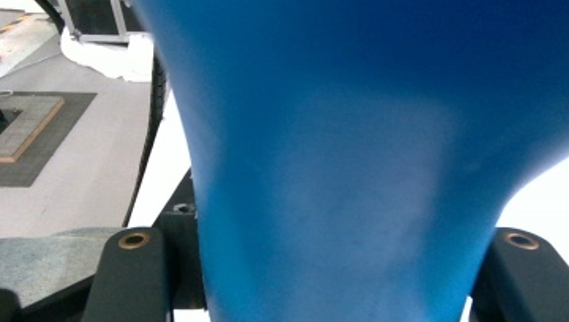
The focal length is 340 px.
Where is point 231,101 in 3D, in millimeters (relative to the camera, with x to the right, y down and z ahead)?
(-7, -8, 46)

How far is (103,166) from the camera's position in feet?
4.04

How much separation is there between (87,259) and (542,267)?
0.34m

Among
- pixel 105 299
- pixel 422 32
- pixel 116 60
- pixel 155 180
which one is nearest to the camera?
pixel 422 32

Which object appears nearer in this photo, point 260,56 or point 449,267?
point 260,56

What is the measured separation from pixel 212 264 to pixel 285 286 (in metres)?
0.02

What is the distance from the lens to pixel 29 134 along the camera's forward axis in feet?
4.24

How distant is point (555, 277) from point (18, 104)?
1.84 metres

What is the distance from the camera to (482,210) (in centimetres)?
5.6

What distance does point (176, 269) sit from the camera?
8.2cm

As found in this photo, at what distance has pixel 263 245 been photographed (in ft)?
0.20

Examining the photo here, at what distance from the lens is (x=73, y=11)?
1703 mm

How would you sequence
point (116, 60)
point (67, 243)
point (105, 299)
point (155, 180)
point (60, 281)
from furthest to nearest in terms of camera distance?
point (116, 60)
point (67, 243)
point (60, 281)
point (155, 180)
point (105, 299)

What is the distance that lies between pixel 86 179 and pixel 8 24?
175.8cm

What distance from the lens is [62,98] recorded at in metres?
1.51

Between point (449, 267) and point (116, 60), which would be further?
point (116, 60)

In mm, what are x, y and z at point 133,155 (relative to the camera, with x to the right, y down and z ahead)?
(-576, -21, 1289)

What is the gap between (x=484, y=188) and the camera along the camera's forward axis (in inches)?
2.06

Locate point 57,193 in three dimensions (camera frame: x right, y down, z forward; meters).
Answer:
(-0.763, 0.109, 1.124)

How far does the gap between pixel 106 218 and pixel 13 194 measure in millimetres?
348

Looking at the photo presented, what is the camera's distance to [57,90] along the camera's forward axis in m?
1.59

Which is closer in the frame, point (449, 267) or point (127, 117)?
point (449, 267)

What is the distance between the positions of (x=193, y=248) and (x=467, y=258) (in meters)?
0.06
